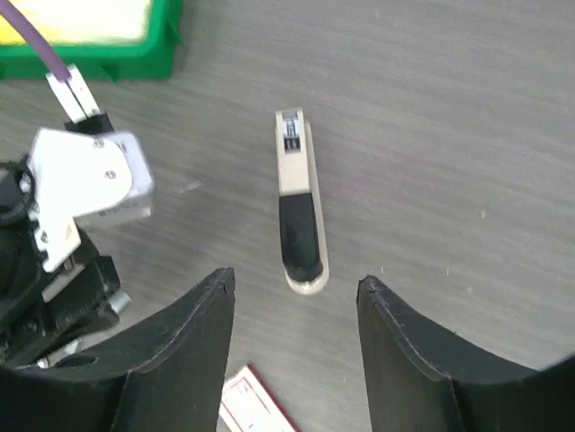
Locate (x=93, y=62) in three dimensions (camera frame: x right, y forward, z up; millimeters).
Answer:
(-168, 394, 133)

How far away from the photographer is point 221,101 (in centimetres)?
42.7

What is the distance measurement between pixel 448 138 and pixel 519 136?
0.195ft

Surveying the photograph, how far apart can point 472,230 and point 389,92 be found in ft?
0.473

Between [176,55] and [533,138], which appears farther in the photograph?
[176,55]

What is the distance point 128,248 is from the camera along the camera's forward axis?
0.402 metres

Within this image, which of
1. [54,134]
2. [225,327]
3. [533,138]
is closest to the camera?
[225,327]

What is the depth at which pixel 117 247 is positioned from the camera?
0.403 metres

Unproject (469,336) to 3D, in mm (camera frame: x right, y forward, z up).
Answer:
(142, 341, -94)

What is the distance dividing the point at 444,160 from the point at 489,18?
0.148m

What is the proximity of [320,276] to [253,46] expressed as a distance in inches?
9.20

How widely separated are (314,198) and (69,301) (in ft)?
0.641

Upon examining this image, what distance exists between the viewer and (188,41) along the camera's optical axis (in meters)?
0.450

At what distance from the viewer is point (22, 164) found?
254mm

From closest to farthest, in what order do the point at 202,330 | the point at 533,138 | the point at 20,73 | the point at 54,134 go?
the point at 202,330 < the point at 54,134 < the point at 533,138 < the point at 20,73

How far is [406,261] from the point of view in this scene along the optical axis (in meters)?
0.363

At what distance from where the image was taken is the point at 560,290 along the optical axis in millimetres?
340

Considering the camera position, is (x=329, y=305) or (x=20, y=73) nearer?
(x=329, y=305)

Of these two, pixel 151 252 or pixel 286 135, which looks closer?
pixel 286 135

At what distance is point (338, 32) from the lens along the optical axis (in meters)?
0.429

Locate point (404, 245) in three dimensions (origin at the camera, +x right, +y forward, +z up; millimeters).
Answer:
(97, 367, -24)

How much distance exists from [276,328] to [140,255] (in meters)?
0.138

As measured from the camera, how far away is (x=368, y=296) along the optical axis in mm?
123
